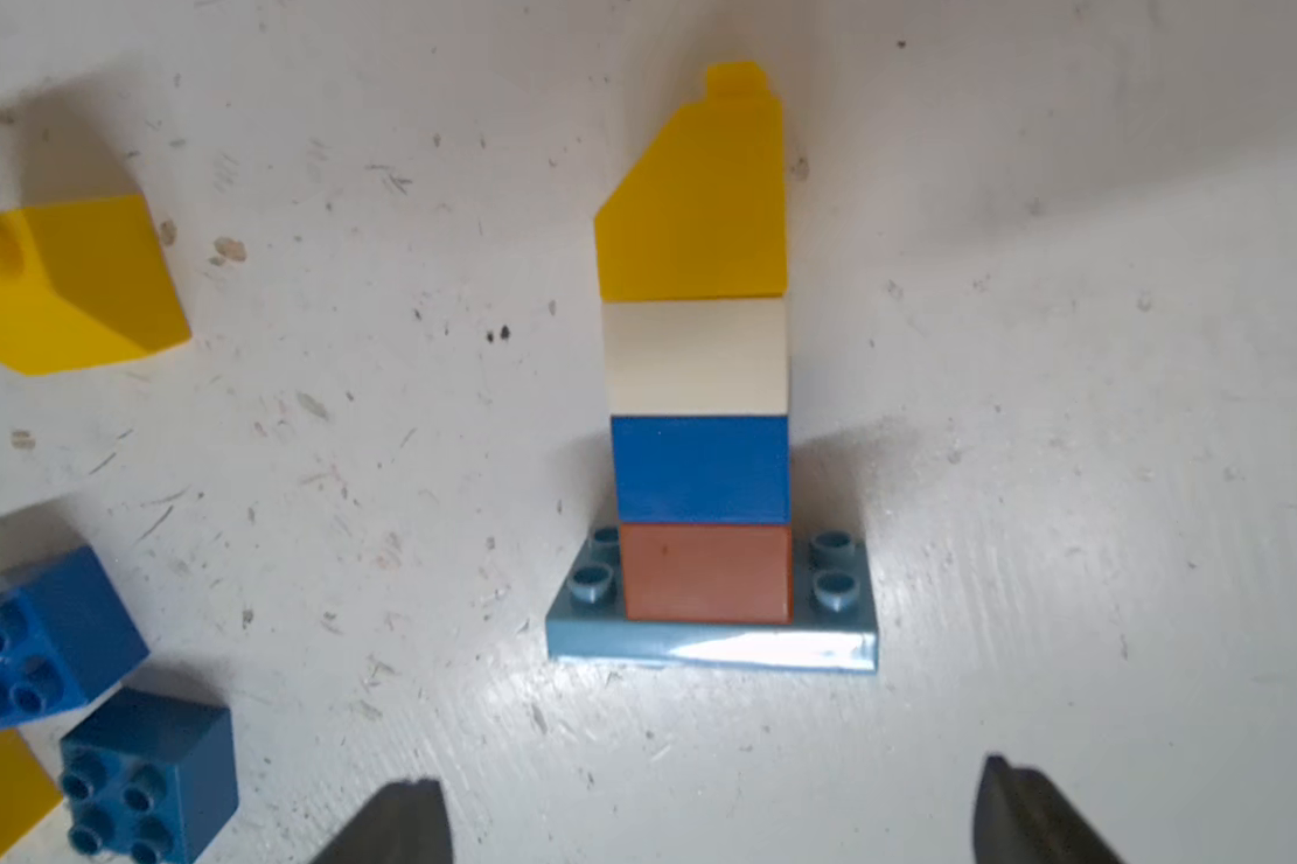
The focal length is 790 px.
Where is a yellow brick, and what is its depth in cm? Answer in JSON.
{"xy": [44, 284], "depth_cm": 14.7}
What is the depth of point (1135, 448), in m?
0.167
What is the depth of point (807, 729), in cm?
19.3
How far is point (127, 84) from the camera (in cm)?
16.5
